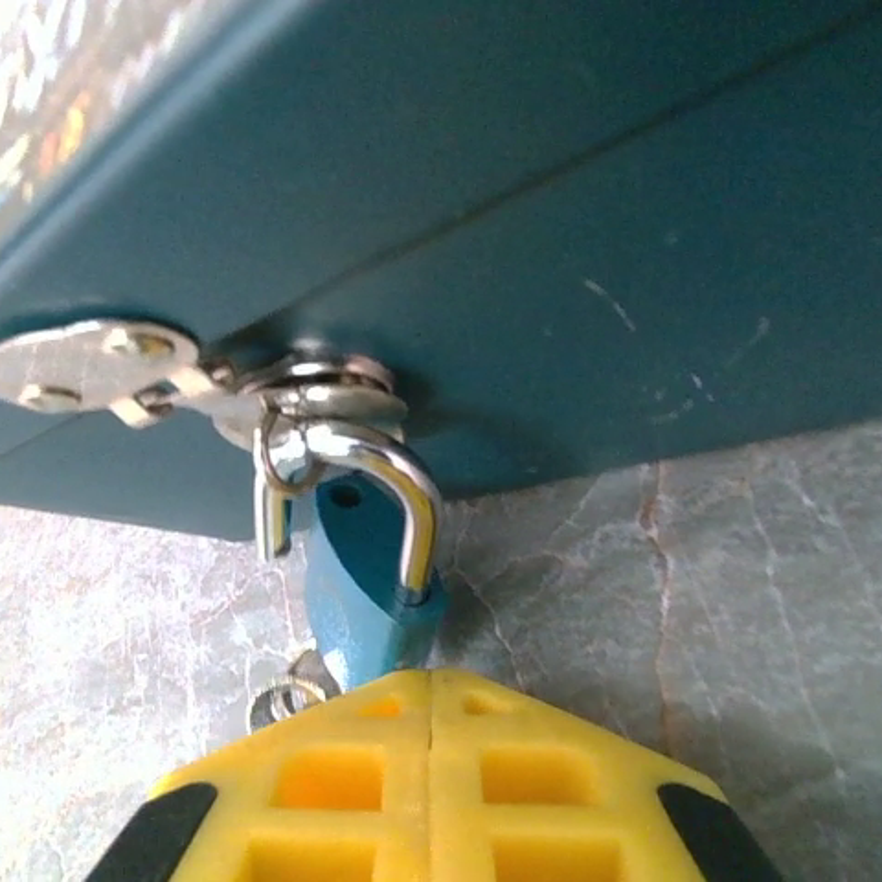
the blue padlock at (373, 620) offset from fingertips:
left 0.3 inches, up 0.4 inches, forward 0.1 inches
